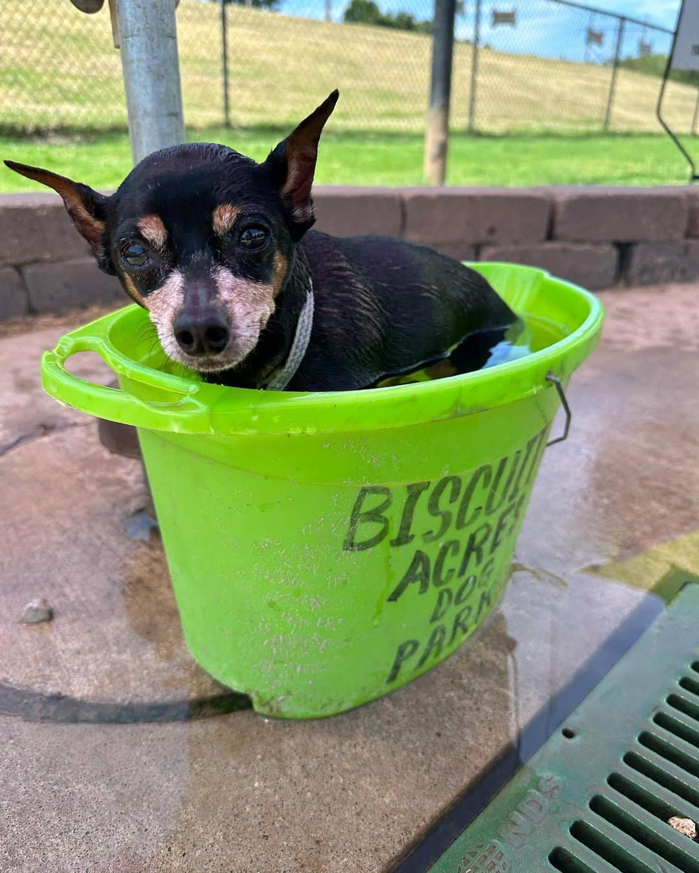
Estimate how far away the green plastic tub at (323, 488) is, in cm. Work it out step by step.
Endpoints: (45, 352), (594, 348)
True span ~ 31.3 cm
Span in the image = sqrt((594 - 45)**2 + (352 - 348)**2) = 549 px
Focal length ~ 700 px
Depth = focal length * true span / span in the image = 700 * 31.3 / 549 = 39.9 cm
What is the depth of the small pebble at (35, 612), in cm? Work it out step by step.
Endpoints: (22, 612), (53, 612)
True span ~ 2.3 cm
Span in the image = 53 - 22 = 31 px
Depth = focal length * true span / span in the image = 700 * 2.3 / 31 = 51.9 cm
